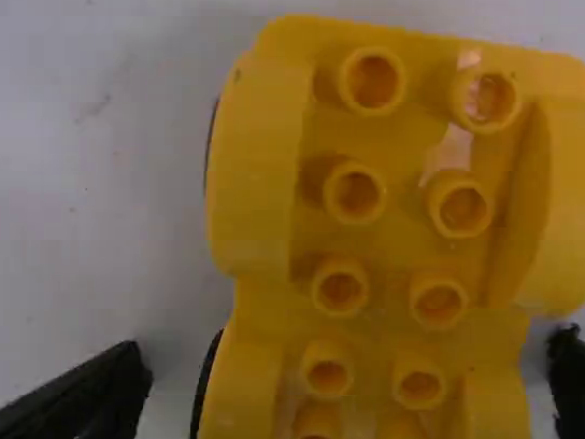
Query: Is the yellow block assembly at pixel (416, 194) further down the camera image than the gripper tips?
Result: No.
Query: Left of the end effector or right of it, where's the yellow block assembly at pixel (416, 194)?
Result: Right.
